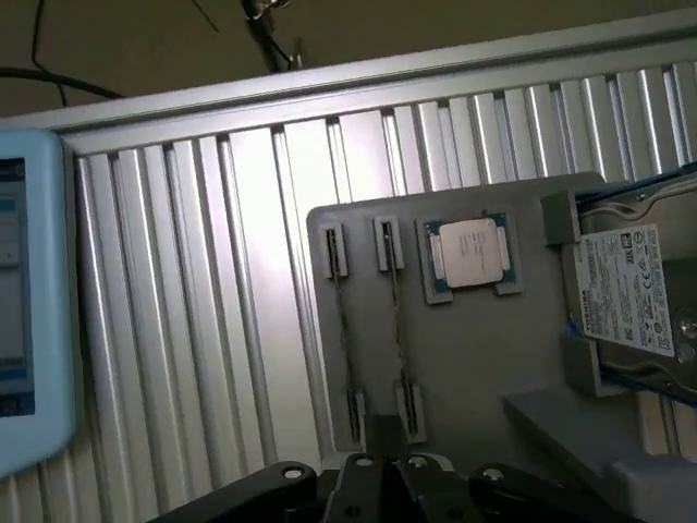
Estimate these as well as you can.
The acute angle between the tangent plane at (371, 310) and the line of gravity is 89°.
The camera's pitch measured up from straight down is 2°.
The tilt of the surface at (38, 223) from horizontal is 3°.
